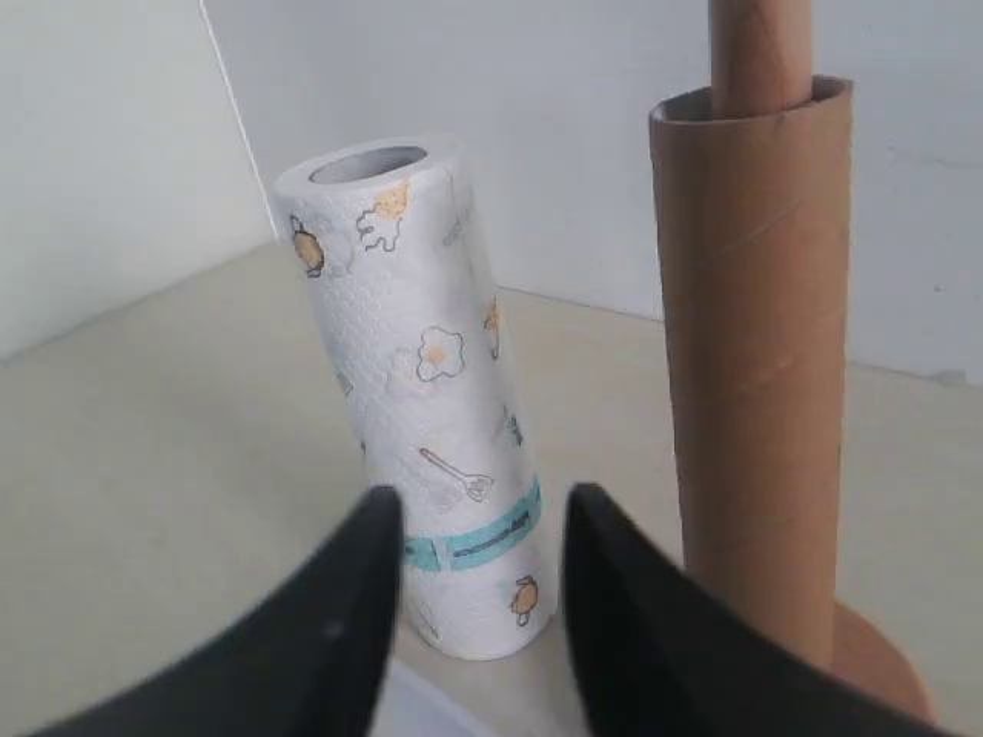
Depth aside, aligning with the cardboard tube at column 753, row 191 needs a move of 0.07m right and 0.04m up.
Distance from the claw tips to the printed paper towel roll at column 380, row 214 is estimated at 0.19m.
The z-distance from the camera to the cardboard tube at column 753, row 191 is 0.19m.
